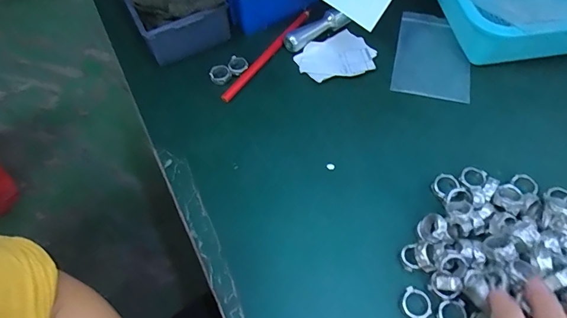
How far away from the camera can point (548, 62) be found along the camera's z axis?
16.80 inches

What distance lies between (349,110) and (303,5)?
0.149 metres

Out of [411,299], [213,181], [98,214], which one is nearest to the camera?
[411,299]

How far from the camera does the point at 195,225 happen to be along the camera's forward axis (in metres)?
0.343

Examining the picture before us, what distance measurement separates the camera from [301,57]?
0.432 m

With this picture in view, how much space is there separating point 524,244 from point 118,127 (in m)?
1.130

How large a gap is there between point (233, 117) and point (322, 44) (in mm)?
134

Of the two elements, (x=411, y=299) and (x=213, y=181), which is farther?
(x=213, y=181)

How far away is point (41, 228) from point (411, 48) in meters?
1.269

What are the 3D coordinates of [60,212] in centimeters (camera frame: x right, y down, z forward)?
(-72.6, 17.5, 127.3)

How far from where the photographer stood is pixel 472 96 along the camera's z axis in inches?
15.67

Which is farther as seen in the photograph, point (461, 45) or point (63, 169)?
point (63, 169)

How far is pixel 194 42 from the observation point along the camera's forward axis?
42.6 centimetres

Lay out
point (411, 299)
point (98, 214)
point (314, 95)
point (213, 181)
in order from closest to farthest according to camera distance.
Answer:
1. point (411, 299)
2. point (213, 181)
3. point (314, 95)
4. point (98, 214)

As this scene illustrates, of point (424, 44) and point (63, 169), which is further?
point (63, 169)

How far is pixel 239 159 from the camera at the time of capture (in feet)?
1.241

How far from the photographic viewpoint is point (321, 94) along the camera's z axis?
410mm

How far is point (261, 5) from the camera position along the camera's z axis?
433 mm

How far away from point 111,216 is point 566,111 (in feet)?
4.072

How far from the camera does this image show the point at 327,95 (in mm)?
409

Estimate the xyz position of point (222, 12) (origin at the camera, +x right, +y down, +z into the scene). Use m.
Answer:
(-0.063, -0.152, 0.404)

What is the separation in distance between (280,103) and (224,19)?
0.110m

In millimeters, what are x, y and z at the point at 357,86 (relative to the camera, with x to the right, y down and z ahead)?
(78, -77, 412)
